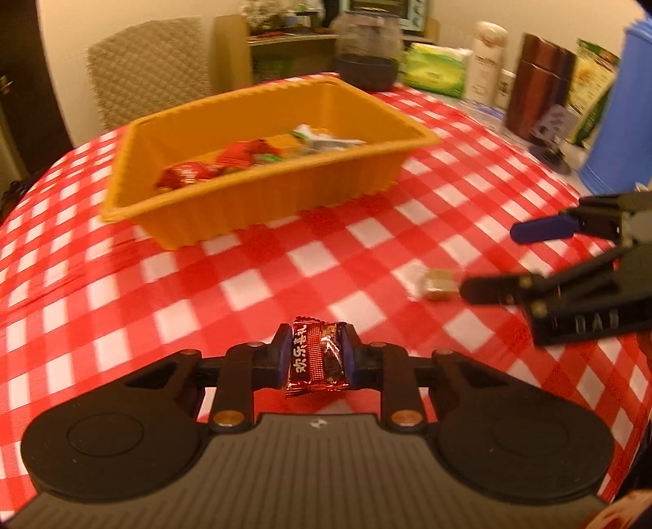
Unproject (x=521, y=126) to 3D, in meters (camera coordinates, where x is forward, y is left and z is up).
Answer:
(0.422, -0.369, 0.237)

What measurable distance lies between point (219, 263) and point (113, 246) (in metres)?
0.114

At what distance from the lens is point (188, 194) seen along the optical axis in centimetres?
17.6

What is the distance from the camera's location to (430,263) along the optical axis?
0.228m

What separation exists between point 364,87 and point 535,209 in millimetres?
381

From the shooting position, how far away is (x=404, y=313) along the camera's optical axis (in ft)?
0.648

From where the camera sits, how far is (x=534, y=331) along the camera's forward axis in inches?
4.15

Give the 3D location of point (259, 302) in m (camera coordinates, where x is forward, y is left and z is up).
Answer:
(0.204, 0.040, -0.031)

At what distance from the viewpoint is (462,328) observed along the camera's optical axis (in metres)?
0.188

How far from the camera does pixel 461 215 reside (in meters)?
0.269

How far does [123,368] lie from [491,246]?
0.308 m

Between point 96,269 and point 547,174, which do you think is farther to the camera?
point 547,174

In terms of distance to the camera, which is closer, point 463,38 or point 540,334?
point 540,334

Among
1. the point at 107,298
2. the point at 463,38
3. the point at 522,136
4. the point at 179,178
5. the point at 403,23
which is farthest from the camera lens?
the point at 403,23

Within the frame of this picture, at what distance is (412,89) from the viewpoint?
53.8 centimetres

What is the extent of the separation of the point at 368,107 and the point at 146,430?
33.7 centimetres

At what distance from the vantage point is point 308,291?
0.210 meters

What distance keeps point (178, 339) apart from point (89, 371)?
0.077 meters

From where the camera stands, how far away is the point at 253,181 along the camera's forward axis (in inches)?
8.01

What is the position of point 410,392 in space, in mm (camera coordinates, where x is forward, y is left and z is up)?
(70, -24, -35)

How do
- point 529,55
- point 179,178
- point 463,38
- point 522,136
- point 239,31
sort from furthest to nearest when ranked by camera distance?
point 463,38, point 239,31, point 522,136, point 529,55, point 179,178

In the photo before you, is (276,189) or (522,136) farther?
(522,136)

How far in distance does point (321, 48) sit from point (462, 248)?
1.410 m
